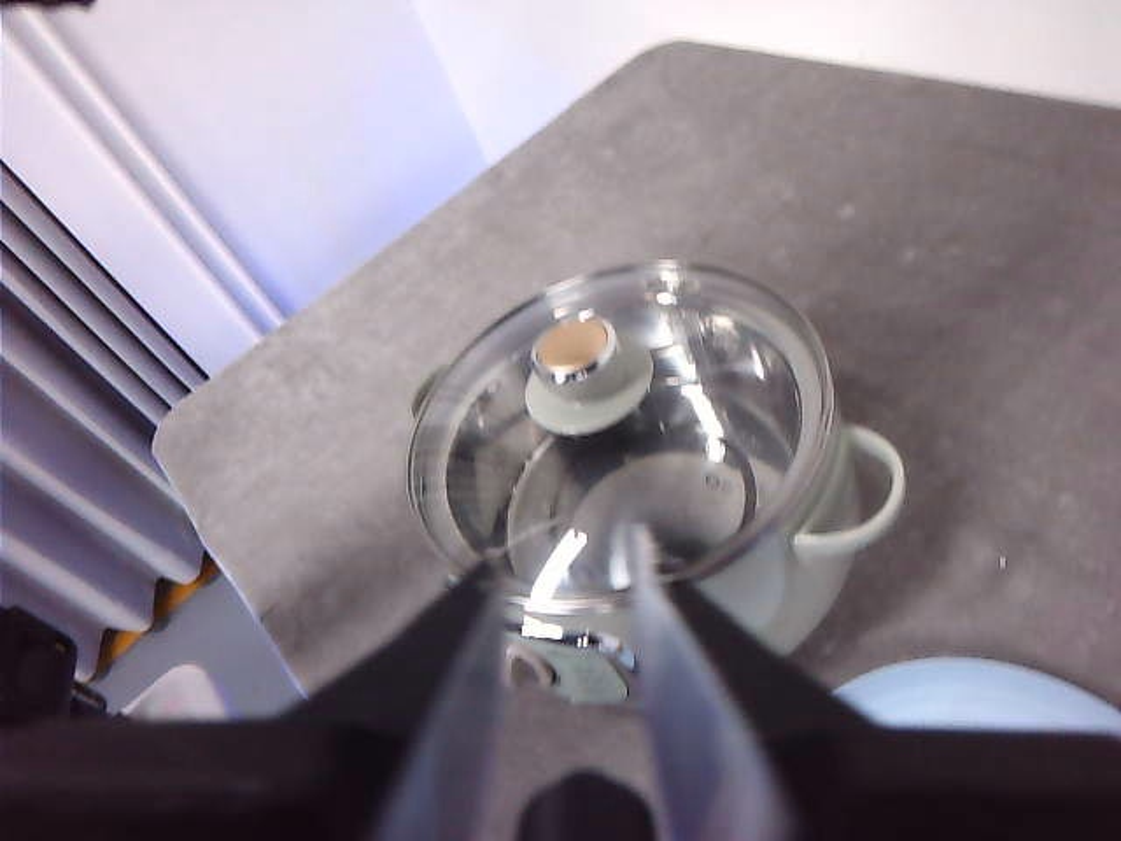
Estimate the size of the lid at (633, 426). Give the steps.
Actual size ≈ 23.3 cm
Edge pixels: (410, 494), (826, 368)
Apparent size = √((826 − 410)² + (494 − 368)²) = 435 px
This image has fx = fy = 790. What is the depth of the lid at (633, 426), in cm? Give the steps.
Distance from the camera = focal length × actual size ÷ apparent size = 790 × 23.3 ÷ 435 = 42.3 cm
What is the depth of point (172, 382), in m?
1.466
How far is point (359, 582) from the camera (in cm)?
58.7
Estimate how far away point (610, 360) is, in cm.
37.9
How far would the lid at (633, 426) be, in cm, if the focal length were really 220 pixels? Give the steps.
Distance from the camera = focal length × actual size ÷ apparent size = 220 × 23.3 ÷ 435 = 11.8 cm
